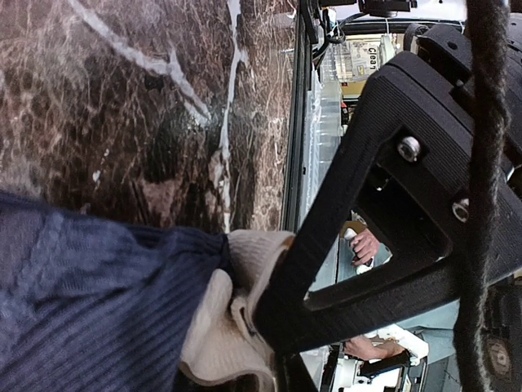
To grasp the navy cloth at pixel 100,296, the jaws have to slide left.
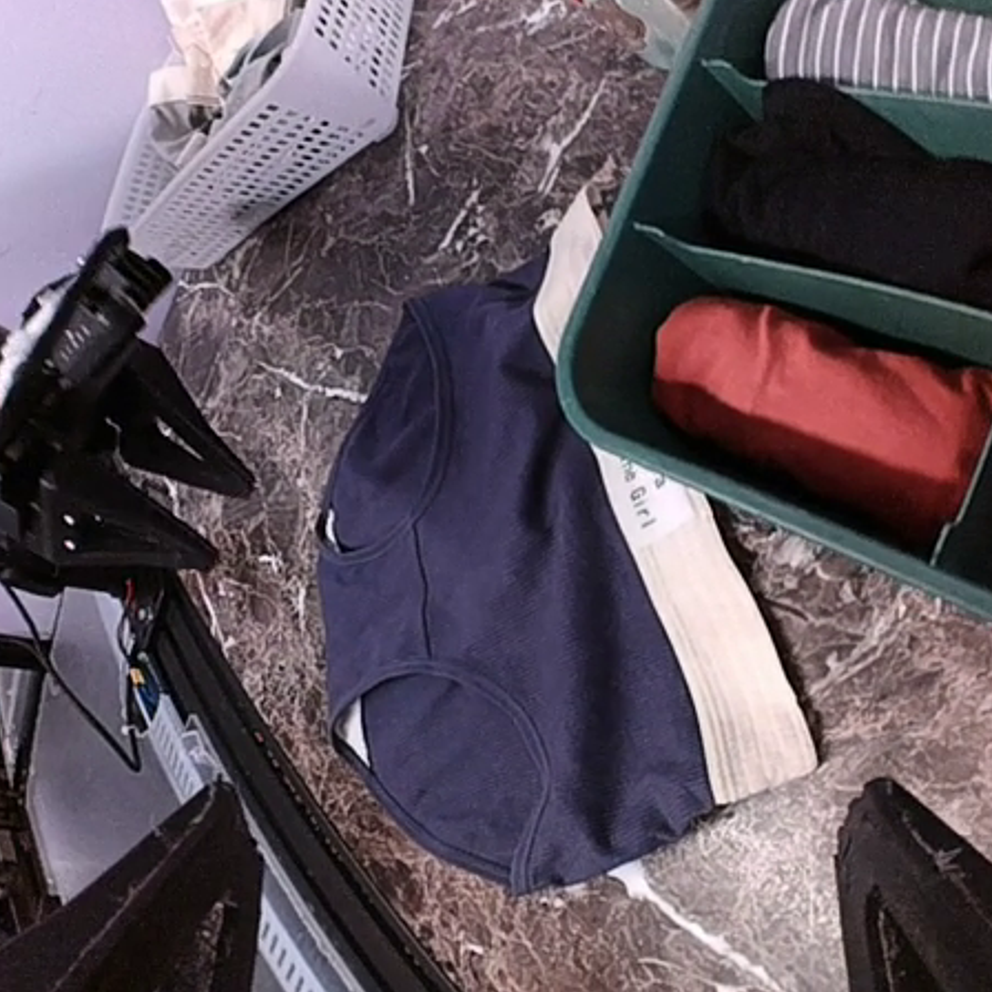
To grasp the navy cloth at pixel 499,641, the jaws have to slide left.
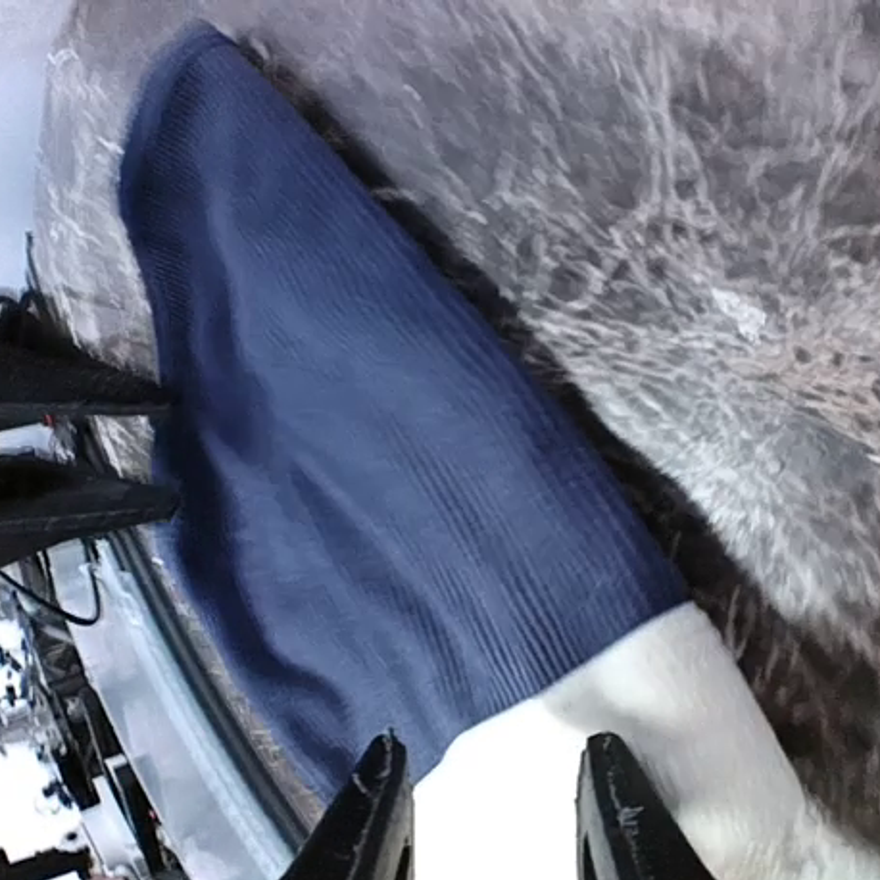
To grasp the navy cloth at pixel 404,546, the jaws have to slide left.
